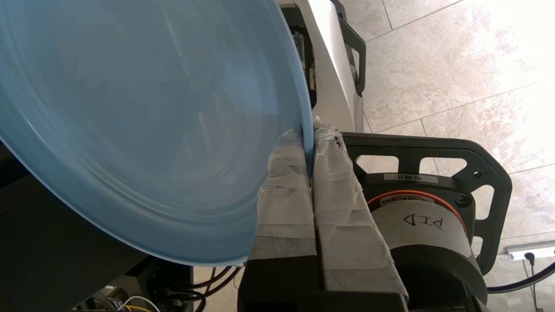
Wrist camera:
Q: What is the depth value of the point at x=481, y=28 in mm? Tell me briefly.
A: Looks like 914 millimetres.
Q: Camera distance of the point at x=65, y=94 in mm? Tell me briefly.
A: Roughly 186 millimetres from the viewpoint.
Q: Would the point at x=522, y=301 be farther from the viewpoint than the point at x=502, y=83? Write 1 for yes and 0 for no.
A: 1
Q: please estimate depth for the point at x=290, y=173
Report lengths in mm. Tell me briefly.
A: Approximately 106 millimetres.
